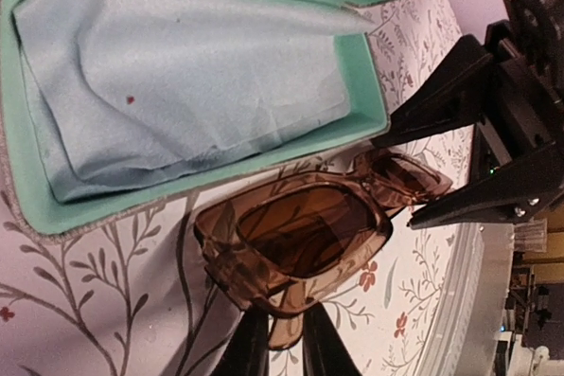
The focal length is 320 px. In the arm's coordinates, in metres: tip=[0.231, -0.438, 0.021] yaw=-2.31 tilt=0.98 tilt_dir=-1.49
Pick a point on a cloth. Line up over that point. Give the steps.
Cloth: at (162, 79)
Going straight down, the gripper lands at: (251, 304)
Error right in the image ≈ -0.041 m
Error up in the image ≈ 0.068 m
Image right, in the arm's axes = (cos(yaw), sin(yaw)) = (cos(-2.31), sin(-2.31)) = (-0.674, -0.739)
Image up, in the arm's axes = (-sin(yaw), cos(yaw)) = (0.739, -0.674)
Move = error right · image right + error up · image up = -0.041 · (-0.674, -0.739) + 0.068 · (0.739, -0.674) = (0.078, -0.016) m
Goal = tip + move = (0.231, -0.438) + (0.078, -0.016) = (0.309, -0.454) m
Length of the move = √(0.078² + (-0.016)²) = 0.080 m
Lined up already (within 0.02 m)? 0.080 ≥ 0.02, so no
